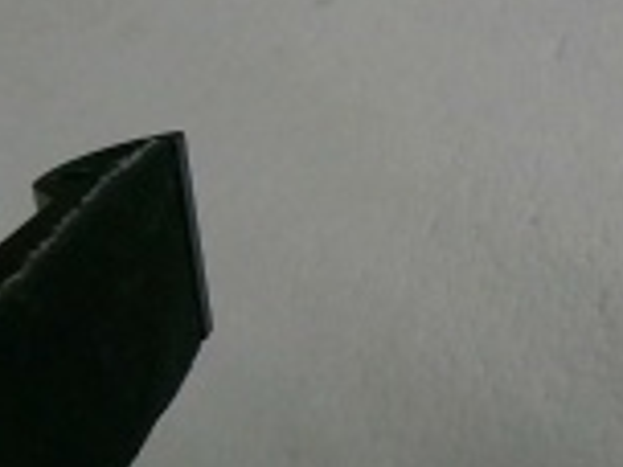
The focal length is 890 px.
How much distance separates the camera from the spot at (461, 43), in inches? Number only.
6.9
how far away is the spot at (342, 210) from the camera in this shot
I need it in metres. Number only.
0.161
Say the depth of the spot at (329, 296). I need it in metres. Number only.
0.152
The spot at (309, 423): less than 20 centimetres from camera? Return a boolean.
True
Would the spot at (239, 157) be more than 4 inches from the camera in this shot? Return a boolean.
True
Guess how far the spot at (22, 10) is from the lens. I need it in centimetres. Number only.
22.1
